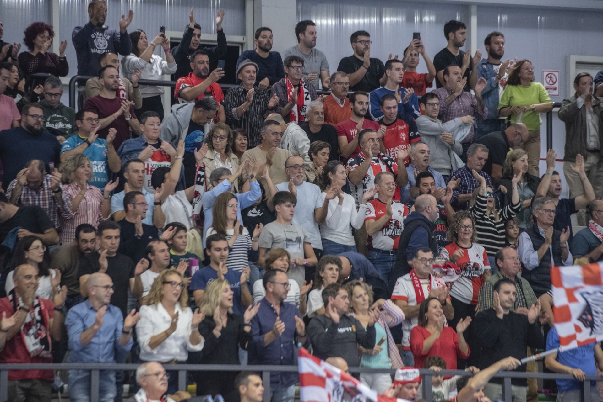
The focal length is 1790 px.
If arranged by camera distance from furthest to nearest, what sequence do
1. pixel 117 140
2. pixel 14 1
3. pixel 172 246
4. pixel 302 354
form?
pixel 14 1
pixel 117 140
pixel 172 246
pixel 302 354

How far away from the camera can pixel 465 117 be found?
2217 centimetres

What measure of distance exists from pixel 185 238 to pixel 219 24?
23.3 feet

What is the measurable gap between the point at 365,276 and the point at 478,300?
115cm

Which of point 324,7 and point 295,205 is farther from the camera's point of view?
point 324,7

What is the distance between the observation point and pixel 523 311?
16.5m

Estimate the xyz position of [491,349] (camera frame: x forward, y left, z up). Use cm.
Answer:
(1603, -170, -134)

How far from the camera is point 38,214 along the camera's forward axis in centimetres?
1678

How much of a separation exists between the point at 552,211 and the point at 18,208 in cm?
615

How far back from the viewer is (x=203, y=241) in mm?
17641

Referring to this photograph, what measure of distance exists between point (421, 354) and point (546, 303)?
2.80 m

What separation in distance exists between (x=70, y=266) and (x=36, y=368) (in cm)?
224

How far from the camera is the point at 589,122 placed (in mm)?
23125

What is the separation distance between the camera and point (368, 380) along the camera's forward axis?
1511 cm

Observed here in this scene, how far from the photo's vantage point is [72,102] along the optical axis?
21125 millimetres

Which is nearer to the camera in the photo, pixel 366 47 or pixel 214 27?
pixel 366 47

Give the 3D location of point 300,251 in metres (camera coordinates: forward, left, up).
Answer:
(17.48, 0.01, -0.49)

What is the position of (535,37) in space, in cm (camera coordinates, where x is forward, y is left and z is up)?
(3142, -412, 289)

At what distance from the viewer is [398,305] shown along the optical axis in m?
16.6

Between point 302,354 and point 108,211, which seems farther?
point 108,211

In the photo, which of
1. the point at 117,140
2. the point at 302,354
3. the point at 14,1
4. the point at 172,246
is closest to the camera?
the point at 302,354

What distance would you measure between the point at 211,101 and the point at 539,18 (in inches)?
497

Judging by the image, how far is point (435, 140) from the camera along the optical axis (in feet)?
72.2
